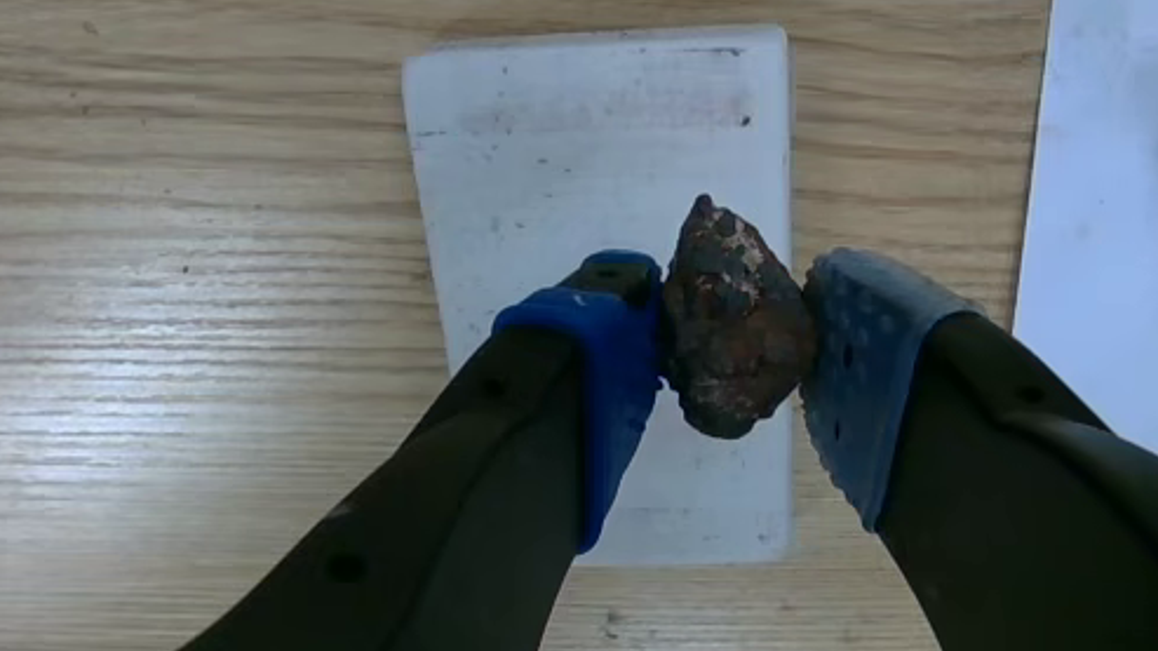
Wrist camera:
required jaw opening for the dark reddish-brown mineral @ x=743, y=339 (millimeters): 20
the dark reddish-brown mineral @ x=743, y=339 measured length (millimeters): 31
